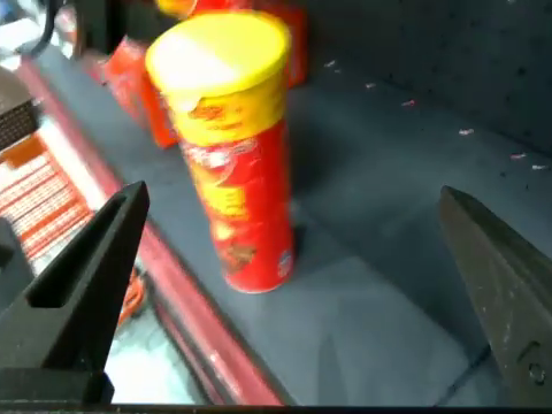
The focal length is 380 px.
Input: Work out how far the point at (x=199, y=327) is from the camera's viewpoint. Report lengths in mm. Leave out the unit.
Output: 332
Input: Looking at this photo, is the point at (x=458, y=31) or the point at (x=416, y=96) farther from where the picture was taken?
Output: point at (x=416, y=96)
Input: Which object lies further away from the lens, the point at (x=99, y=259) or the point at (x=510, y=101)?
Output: point at (x=510, y=101)
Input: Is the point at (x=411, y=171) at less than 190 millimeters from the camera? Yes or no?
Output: No.
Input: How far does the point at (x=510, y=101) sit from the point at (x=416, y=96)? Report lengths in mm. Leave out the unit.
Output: 111
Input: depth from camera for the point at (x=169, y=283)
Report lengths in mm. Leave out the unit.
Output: 357
